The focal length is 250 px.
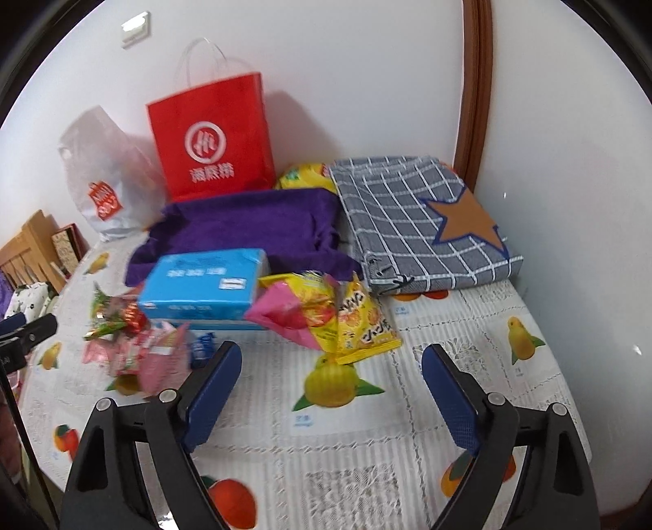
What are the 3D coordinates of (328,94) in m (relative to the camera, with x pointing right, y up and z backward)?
(-0.006, 0.396, -0.440)

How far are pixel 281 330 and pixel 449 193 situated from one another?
0.395 meters

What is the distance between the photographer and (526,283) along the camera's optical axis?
1.319 ft

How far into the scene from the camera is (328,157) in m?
0.541

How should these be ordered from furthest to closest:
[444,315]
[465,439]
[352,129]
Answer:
[352,129] → [444,315] → [465,439]

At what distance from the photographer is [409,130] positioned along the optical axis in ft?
1.656

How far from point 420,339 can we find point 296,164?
1.474 feet

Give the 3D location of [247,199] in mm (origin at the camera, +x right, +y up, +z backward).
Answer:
(-165, 154, -458)

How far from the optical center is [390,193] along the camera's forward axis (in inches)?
17.44

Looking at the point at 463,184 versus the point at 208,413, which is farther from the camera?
the point at 463,184

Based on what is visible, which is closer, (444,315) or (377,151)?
(444,315)

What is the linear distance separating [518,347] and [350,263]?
0.249 metres

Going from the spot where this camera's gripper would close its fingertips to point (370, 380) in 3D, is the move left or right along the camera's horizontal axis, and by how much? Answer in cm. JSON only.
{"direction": "right", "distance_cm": 3.8}

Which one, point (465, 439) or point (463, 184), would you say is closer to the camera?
point (465, 439)

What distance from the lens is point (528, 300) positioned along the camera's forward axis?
39.6 centimetres

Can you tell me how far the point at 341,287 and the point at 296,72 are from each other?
460 mm

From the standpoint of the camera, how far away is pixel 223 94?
1.037 feet

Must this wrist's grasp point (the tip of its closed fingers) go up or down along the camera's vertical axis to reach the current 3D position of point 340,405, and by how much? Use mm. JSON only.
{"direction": "down", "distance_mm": 82}

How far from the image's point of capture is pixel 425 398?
21.1 cm

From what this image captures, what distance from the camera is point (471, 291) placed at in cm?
31.1

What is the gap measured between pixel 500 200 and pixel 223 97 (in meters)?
0.601

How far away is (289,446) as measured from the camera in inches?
7.14

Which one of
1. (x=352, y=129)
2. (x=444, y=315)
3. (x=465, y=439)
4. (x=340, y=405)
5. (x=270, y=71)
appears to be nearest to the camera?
(x=465, y=439)

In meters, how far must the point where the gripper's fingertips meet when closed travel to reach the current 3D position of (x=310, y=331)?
0.125

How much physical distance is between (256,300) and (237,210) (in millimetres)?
293

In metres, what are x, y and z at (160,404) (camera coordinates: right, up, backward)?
(-0.055, -0.041, -0.060)

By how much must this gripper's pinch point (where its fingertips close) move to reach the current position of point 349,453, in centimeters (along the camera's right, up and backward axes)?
(1.4, -11.5, -4.9)
